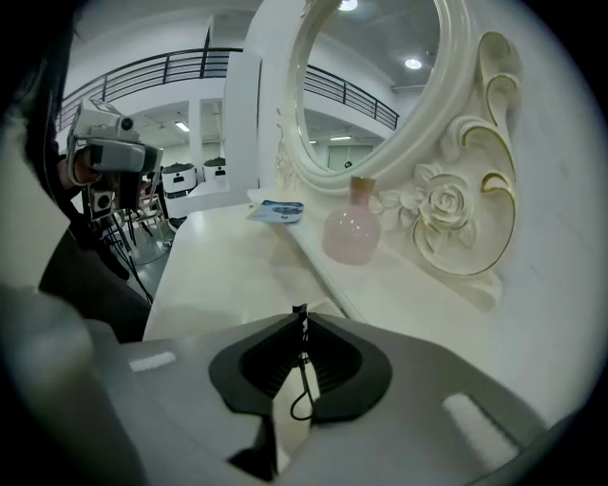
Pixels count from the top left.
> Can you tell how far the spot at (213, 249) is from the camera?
13 inches
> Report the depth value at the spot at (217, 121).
95 inches
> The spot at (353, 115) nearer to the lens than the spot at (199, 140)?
yes
